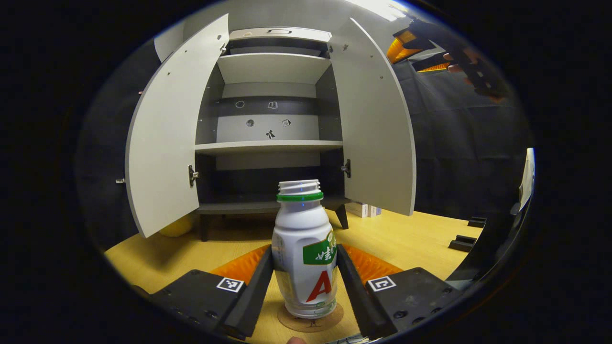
camera to the open cabinet seen at column 270, row 145 distance pls
=> 42.0cm
Estimate depth: the table seen at column 420, row 239.
=> 33.3cm
how far is it the table seen at column 420, row 239 to the open cabinet seen at column 270, row 145
=> 56.8cm
Estimate the depth separation of pixel column 255, row 72 relative to pixel column 305, row 283.
=> 46.1cm
Work out how far pixel column 415, row 135 is from the camera's viewpoint.
=> 115.8cm
Determine the distance from pixel column 284, row 283 to pixel column 415, row 135.
=> 160.6cm
Can you tell how far pixel column 427, row 164 is from the camera?
=> 103.8cm
How far does the camera sit from pixel column 323, row 159?
=> 64.8cm
